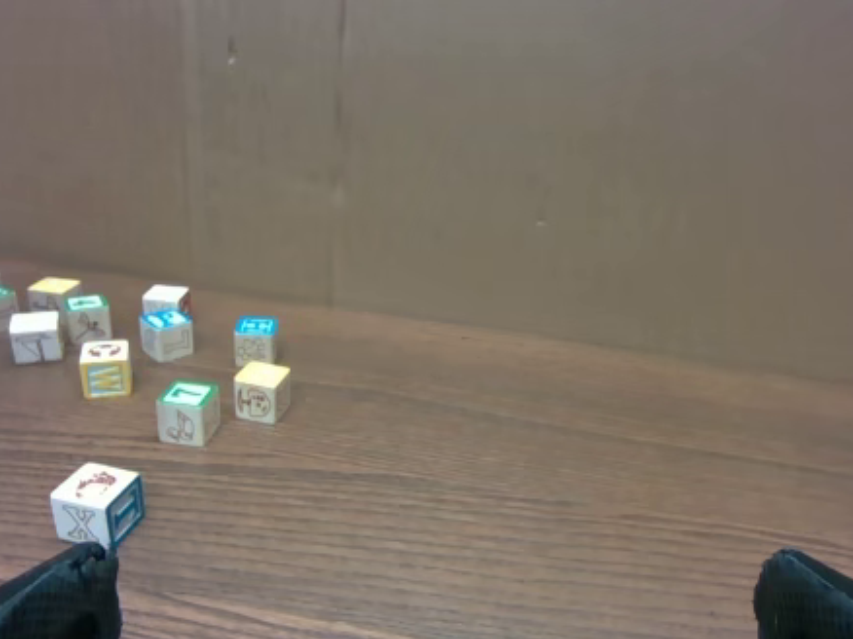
Prompt: How far must I translate sideways so my jaws align with the cream cube located at (259,386)? No need to be exact. Tell me briefly.
Response: Looks like 14 cm left.

Prompt: How much does the wrist need to advance for the fingertips to be even with the cream cube located at (259,386)? No need to be exact. Tell me briefly.
Response: 31 cm or so.

